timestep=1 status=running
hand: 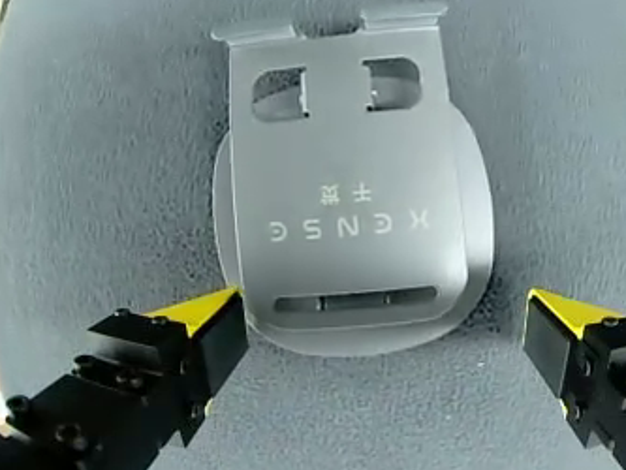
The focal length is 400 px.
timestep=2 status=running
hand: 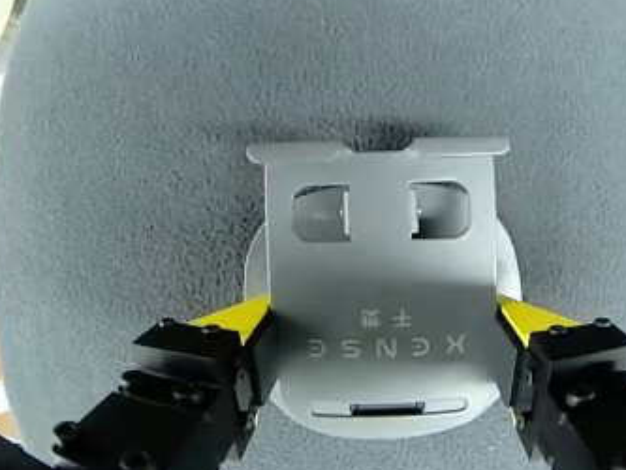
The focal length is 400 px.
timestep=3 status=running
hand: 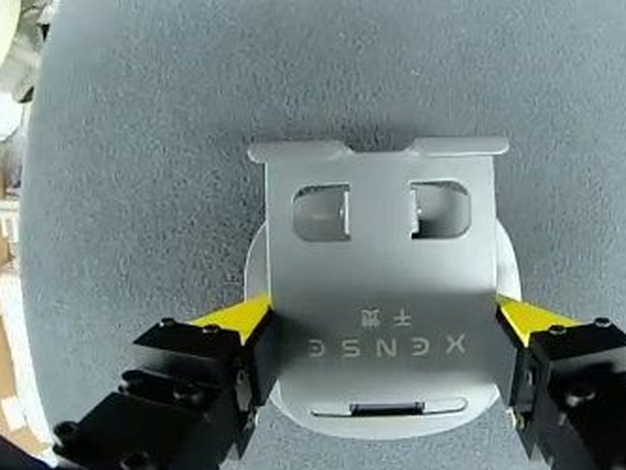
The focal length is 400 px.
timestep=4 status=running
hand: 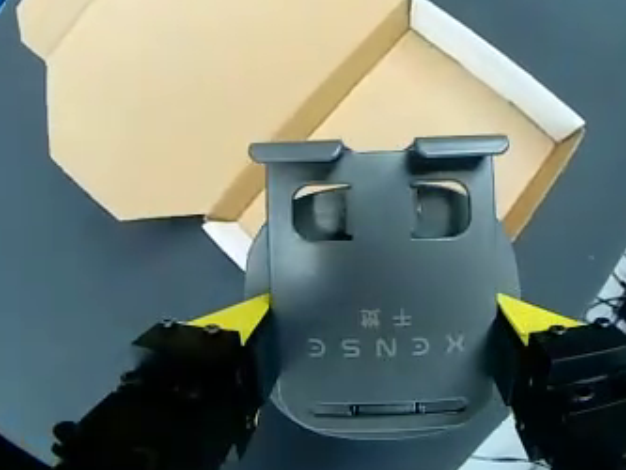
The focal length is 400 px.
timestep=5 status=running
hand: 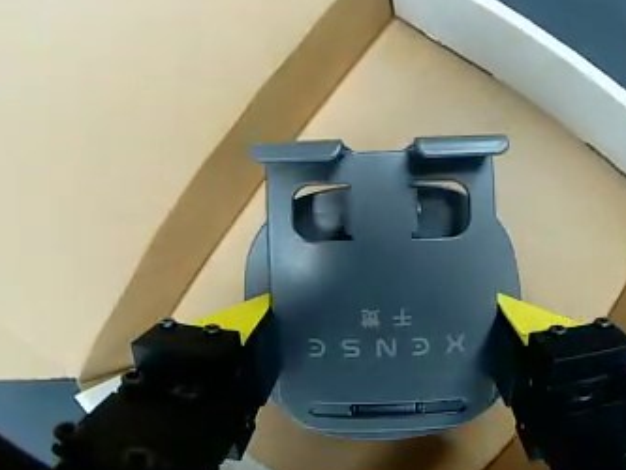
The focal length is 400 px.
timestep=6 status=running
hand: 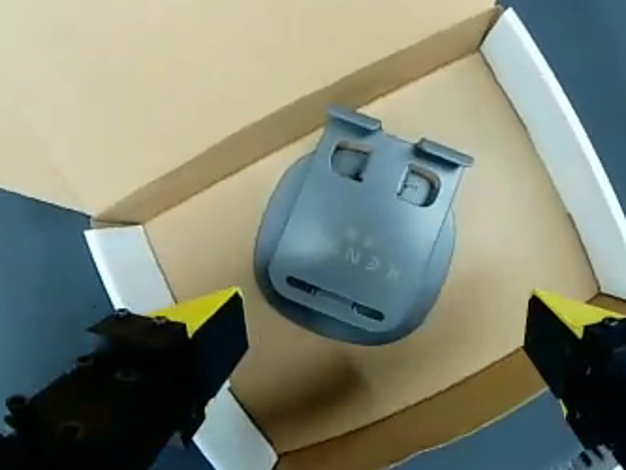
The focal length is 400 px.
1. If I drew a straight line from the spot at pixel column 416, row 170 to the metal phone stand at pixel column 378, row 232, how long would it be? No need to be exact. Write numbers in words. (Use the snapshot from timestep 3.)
Two centimetres.
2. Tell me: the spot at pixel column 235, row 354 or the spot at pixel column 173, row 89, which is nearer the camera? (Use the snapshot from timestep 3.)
The spot at pixel column 235, row 354.
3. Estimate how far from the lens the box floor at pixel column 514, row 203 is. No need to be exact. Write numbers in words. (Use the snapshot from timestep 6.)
Sixteen centimetres.
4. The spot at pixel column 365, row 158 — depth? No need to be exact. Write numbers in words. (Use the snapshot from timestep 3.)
Ten centimetres.
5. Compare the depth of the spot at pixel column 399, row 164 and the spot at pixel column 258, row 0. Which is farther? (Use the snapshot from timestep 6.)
The spot at pixel column 399, row 164.
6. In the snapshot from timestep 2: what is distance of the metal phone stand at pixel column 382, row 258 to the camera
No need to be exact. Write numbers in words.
Ten centimetres.
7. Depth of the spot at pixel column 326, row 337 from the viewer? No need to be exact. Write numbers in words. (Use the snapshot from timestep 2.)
Ten centimetres.
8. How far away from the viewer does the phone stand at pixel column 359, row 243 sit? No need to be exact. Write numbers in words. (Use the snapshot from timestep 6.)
Fifteen centimetres.
